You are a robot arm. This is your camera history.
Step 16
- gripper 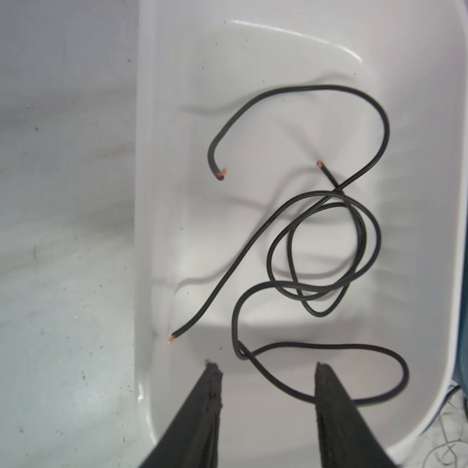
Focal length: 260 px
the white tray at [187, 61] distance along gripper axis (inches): 4.5
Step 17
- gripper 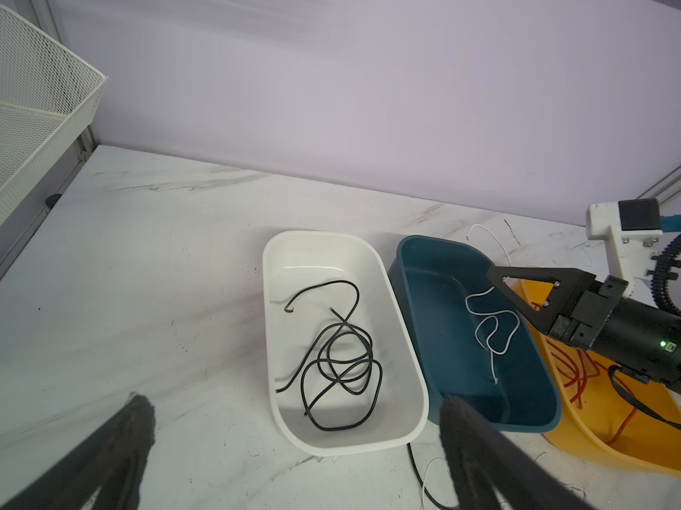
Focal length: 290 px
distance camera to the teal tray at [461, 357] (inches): 15.7
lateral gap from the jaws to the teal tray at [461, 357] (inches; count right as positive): +9.0
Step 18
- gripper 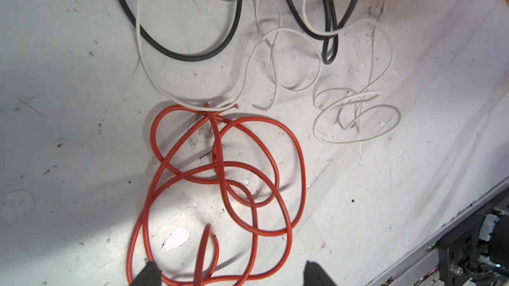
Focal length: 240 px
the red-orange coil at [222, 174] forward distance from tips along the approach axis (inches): 2.3
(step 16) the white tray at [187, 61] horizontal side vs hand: left
